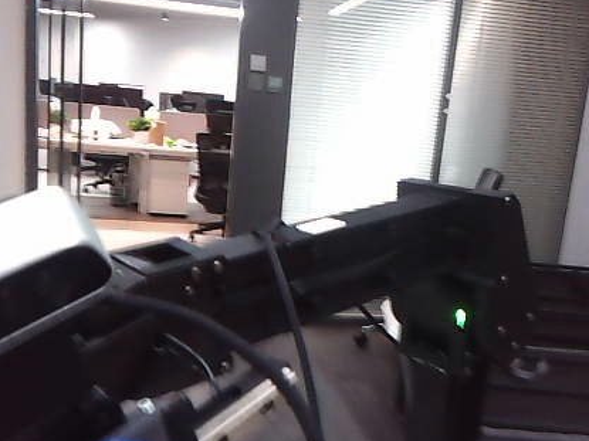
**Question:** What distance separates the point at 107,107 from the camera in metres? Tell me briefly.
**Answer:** Approximately 3.9 m.

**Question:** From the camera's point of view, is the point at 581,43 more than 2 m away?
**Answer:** Yes

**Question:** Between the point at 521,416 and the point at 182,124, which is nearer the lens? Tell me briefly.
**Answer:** The point at 521,416 is closest.

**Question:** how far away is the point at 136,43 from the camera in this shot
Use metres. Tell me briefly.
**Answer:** I'd estimate 3.9 m.

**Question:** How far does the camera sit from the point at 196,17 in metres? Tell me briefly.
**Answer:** 4.0 m or so.

